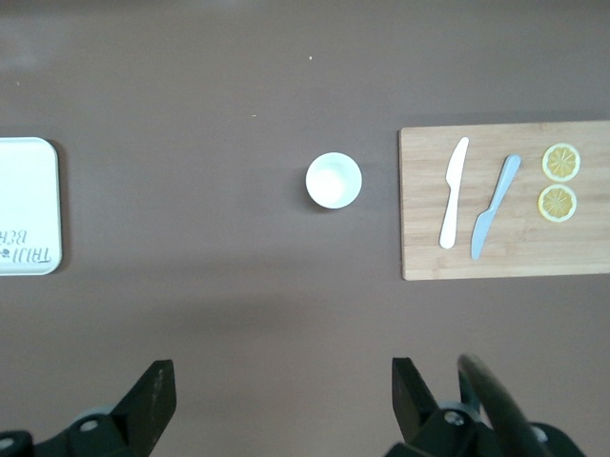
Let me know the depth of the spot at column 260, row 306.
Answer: The spot at column 260, row 306 sits about 59.6 cm away.
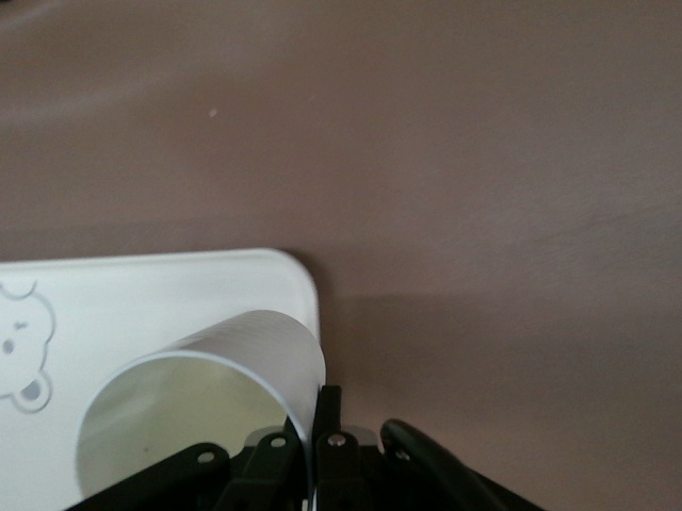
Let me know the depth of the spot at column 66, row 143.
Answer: The spot at column 66, row 143 sits about 27.8 cm away.
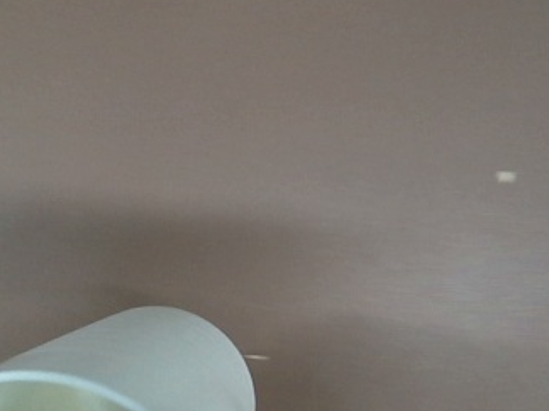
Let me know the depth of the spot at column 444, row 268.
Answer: The spot at column 444, row 268 sits about 26.7 cm away.
